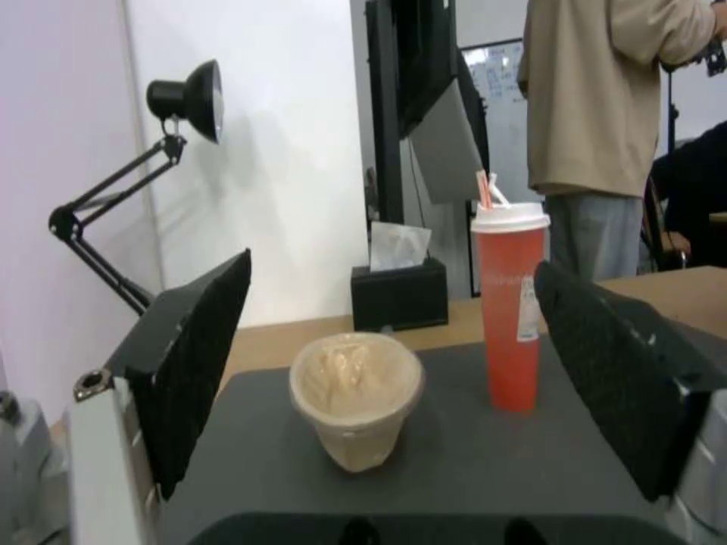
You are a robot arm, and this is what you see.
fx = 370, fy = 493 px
Input: Estimate the distance from the camera to the spot at [253, 120]. (in centimeters) Round it. Digits only.
Output: 90
Input: What distance separates the spot at [652, 321] from the camera in centimeters? Round it. Digits only.
Output: 9
Input: How much more remote from the camera is the spot at [280, 51] than the spot at [378, 370] in centimeters? Round it. Digits only.
Output: 38
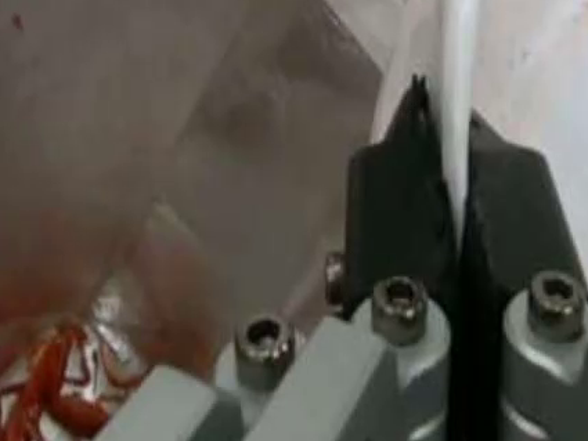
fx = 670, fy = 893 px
Input: Estimate the distance from the camera to the spot at [429, 69]. (in centimeters) Round it. Digits only.
Output: 13
Input: What distance separates the spot at [390, 234] from the camera in centimeters? Round it. Digits only.
Output: 10
Input: How much more remote from the camera is the spot at [436, 162] than the spot at [552, 365] in centimeters? Round it. Digits only.
Output: 3
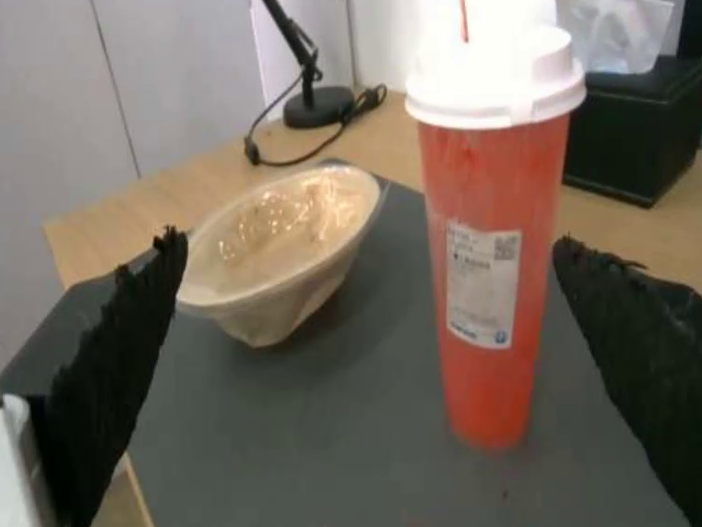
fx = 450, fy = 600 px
Input: Estimate the distance from the camera to the spot at [447, 198]. (in centimeters) Round it. Digits only.
Output: 24
Input: What distance separates the spot at [273, 401] from the camera in centimeters? Round it. Digits only.
Output: 39
Input: How much more remote from the camera is the spot at [389, 147] than the spot at [331, 383] in centimeters? Round it. Digits only.
Output: 34
